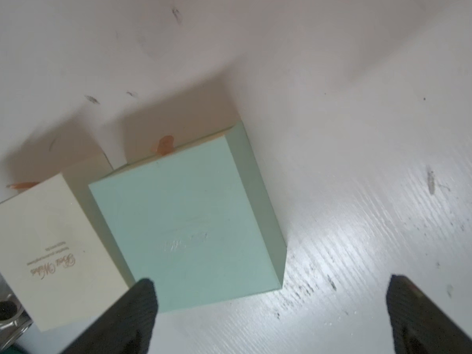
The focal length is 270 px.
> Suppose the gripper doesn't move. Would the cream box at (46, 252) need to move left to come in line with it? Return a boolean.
False
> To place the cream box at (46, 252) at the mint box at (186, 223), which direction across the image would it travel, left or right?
Right.
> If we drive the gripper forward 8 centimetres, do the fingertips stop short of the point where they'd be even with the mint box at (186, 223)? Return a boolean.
False
